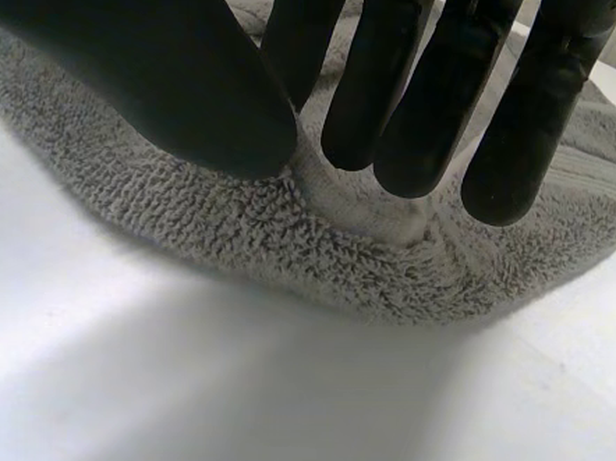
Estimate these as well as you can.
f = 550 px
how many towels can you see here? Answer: there is one towel.
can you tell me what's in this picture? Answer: black robot fingers are reaching over a crumpled grey towel lying on a white surface.
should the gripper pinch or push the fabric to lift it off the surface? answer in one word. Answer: pinch
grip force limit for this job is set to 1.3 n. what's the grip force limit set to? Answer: it's 1.3 n
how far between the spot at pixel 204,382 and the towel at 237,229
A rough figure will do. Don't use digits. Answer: five centimetres
